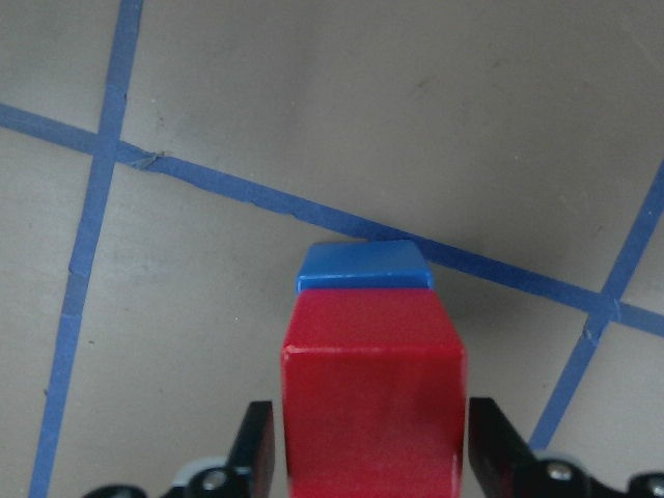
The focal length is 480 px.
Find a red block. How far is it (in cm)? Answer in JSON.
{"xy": [375, 357], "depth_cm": 12.9}
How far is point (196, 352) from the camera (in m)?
0.236
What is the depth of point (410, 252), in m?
0.197
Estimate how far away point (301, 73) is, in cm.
20.4
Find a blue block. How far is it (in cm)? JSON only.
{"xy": [392, 264], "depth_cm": 18.2}
